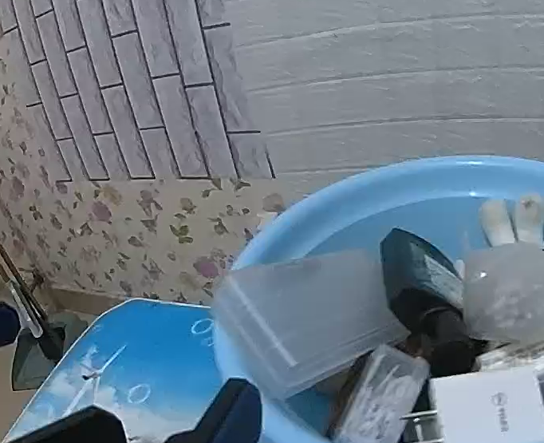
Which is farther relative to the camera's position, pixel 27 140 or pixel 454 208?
pixel 27 140

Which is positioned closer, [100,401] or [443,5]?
[100,401]

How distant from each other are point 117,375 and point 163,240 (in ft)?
2.426

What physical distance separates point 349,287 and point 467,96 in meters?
0.480

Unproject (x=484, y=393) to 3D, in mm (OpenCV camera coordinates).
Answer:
(83, 70, 174)

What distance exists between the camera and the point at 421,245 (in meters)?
0.297

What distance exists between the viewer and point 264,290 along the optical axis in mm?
232

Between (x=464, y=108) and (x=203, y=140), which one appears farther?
(x=203, y=140)

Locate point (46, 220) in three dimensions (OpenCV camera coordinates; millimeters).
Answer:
(-669, -12, 1329)

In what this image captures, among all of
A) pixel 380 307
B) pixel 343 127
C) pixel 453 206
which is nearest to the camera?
pixel 380 307

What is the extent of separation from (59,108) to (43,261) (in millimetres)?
643

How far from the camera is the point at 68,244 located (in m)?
1.345

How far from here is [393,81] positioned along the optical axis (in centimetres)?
66.9

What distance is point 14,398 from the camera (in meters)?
1.270

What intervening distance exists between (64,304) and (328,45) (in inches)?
50.60

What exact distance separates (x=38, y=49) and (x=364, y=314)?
1017 millimetres

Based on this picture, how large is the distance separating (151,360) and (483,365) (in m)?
0.285

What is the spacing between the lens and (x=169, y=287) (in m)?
1.228

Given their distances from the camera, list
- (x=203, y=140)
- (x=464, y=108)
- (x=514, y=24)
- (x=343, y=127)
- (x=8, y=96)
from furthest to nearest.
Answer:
1. (x=8, y=96)
2. (x=203, y=140)
3. (x=343, y=127)
4. (x=464, y=108)
5. (x=514, y=24)

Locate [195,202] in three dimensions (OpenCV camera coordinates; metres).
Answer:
(-0.160, -0.040, 1.002)

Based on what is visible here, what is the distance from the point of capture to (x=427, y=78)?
2.114ft

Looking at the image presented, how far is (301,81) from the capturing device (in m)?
0.738

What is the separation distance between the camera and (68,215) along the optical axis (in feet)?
4.122
